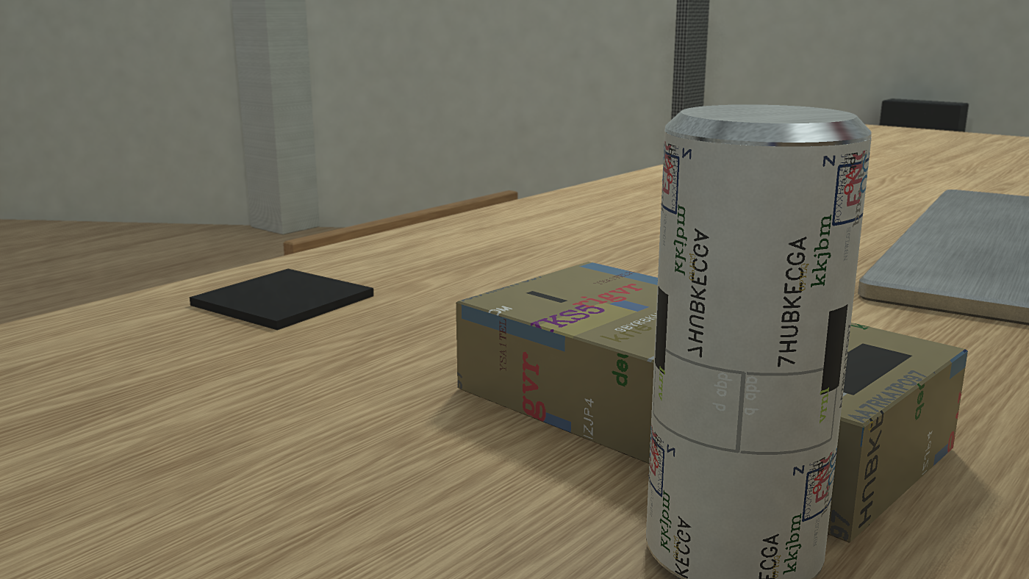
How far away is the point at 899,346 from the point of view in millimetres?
343

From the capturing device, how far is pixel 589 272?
0.438 m

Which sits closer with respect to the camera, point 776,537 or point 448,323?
point 776,537

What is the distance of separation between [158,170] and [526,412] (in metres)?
3.640

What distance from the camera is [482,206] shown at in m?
2.749

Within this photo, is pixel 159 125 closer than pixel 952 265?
No

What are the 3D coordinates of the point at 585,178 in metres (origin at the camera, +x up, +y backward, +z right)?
(0.421, -3.518, 0.268)

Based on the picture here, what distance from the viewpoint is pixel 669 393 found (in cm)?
25.7

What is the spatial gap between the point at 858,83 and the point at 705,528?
11.059ft

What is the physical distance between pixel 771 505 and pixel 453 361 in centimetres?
21.6

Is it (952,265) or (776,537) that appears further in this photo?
(952,265)

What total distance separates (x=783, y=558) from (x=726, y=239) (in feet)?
0.302

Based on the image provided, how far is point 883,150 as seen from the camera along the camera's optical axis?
3.551ft

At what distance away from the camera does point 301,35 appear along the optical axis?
345.1 cm

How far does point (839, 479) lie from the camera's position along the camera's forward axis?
0.288 meters

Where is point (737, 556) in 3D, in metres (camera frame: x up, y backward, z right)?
(-0.073, -0.256, 0.061)

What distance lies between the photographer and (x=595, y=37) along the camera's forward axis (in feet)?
11.037
